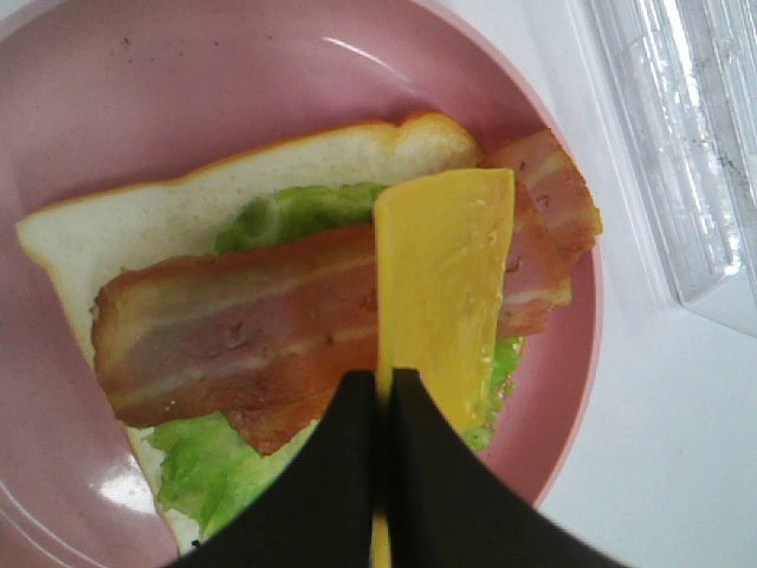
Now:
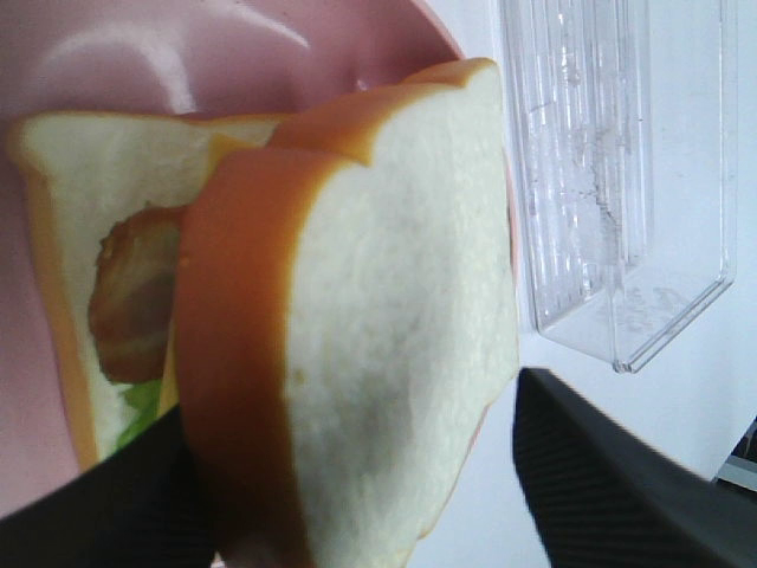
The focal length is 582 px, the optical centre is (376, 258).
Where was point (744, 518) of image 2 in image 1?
on the gripper
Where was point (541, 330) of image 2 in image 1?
[685, 303]
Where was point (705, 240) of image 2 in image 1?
out of view
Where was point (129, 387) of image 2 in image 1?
[152, 433]
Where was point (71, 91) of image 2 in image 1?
[72, 177]
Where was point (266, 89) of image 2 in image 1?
[262, 123]
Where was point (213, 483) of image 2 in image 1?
on the gripper
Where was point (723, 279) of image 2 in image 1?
out of view
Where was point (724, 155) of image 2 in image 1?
out of view
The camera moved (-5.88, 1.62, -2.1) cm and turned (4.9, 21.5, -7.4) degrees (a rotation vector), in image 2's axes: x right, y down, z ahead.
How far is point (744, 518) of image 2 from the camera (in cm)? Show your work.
Match in image 1: it moves with the camera, so can't triangulate
Depth by eye ≈ 6.8 cm
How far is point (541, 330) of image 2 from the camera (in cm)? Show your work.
Match in image 1: (685, 303)
Lens distortion: small
With the camera's turn undone = (685, 303) rotated by (-4.9, -21.5, 7.4) degrees = (434, 369)
Parallax in x = 434 - 541 = -107 px
Pixels from centre = 434 - 376 = 58 px
Depth = (focal length * move right - pixels from centre * move ahead) / parallax = (582 * (-5.88) - 58 * (-2.1)) / (-107) = (-3422.16 - (-121.8)) / (-107) = -3300.36 / (-107) = 30.8 cm
